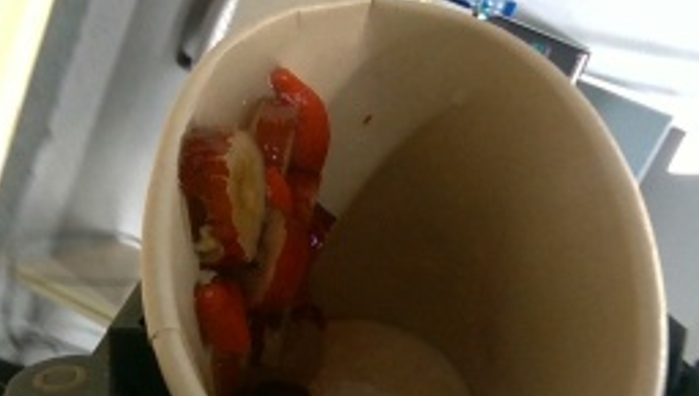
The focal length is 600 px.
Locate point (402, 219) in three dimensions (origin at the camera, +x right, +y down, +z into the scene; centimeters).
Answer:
(1.3, 0.6, 14.7)

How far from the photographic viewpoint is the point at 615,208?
3.42 inches

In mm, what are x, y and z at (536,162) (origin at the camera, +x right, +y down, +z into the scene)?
(31, -6, 102)

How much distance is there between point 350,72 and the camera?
0.113 metres

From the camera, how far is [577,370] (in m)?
0.090

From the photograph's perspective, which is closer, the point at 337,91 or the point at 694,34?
the point at 337,91

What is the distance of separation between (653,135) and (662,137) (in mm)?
26

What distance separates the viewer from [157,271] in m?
0.070

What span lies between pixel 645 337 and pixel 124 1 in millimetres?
1684

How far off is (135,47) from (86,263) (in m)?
0.652

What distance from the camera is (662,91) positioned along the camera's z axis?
5.695 feet

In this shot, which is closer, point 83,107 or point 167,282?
point 167,282

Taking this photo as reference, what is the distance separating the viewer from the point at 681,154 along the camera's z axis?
195.5cm

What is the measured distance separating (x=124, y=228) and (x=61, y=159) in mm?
559

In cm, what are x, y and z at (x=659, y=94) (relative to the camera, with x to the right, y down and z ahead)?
(87.7, -29.2, 174.7)

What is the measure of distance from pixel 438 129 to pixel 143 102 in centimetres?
186.8

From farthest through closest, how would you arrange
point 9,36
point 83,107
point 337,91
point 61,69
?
point 83,107 > point 61,69 > point 9,36 > point 337,91

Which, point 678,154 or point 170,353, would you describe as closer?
point 170,353

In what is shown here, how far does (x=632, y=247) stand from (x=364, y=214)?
0.245ft

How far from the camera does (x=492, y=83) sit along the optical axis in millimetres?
106

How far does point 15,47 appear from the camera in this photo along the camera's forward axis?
0.408 meters

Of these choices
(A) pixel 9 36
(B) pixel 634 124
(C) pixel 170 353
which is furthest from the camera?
(B) pixel 634 124

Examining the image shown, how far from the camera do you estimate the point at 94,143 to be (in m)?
1.678
